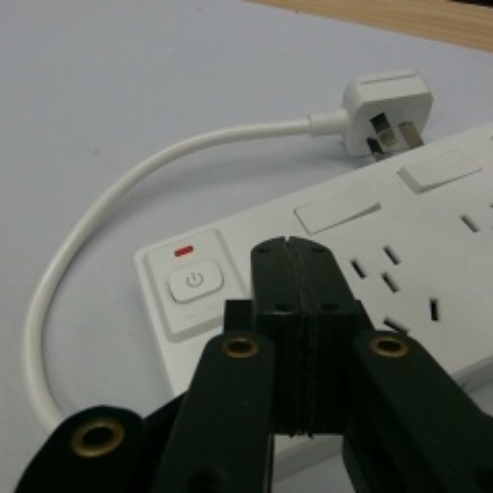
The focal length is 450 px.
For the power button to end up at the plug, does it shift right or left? right
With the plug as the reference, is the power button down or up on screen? down
